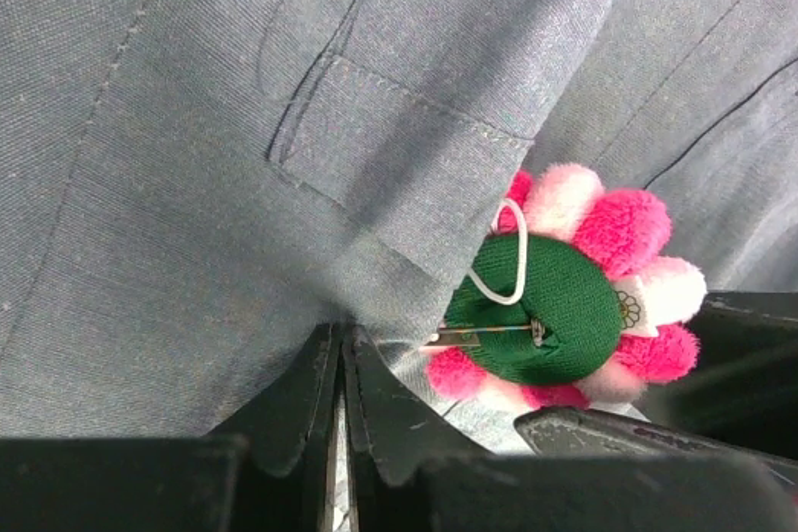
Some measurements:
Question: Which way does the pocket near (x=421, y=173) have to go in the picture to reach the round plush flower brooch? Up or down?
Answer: down

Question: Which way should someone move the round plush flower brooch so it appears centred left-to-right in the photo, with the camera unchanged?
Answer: left

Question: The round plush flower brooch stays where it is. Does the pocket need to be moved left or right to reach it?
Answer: right

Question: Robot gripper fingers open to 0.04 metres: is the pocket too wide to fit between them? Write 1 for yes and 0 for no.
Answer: 0

